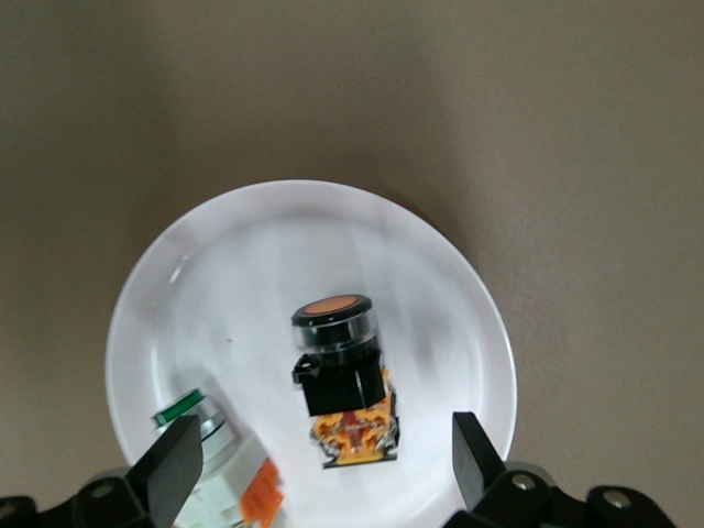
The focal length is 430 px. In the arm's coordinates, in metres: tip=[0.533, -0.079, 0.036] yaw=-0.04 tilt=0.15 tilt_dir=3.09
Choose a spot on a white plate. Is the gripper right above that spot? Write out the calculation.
White plate: at (440, 276)
Spot straight below the gripper: (331, 409)
Error right in the image ≈ 0.044 m
Error up in the image ≈ 0.052 m
Image right, in the arm's axes = (cos(yaw), sin(yaw)) = (cos(-0.04), sin(-0.04)) = (0.999, -0.040)
Image up, in the arm's axes = (-sin(yaw), cos(yaw)) = (0.040, 0.999)
Move = error right × image right + error up × image up = 0.044 × (0.999, -0.040) + 0.052 × (0.040, 0.999) = (0.046, 0.050) m
Goal = tip + move = (0.533, -0.079) + (0.046, 0.050) = (0.579, -0.029) m
Length of the move = √(0.046² + 0.050²) = 0.068 m
Lined up (within 0.02 m)? 0.068 ≥ 0.02, so no
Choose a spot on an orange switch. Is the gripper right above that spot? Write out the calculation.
Orange switch: at (338, 374)
Spot straight below the gripper: (331, 409)
Error right in the image ≈ 0.003 m
Error up in the image ≈ 0.014 m
Image right, in the arm's axes = (cos(yaw), sin(yaw)) = (cos(-0.04), sin(-0.04)) = (0.999, -0.040)
Image up, in the arm's axes = (-sin(yaw), cos(yaw)) = (0.040, 0.999)
Move = error right × image right + error up × image up = 0.003 × (0.999, -0.040) + 0.014 × (0.040, 0.999) = (0.004, 0.014) m
Goal = tip + move = (0.533, -0.079) + (0.004, 0.014) = (0.537, -0.065) m
Length of the move = √(0.004² + 0.014²) = 0.015 m
Lined up (within 0.02 m)? 0.015 < 0.02, so yes
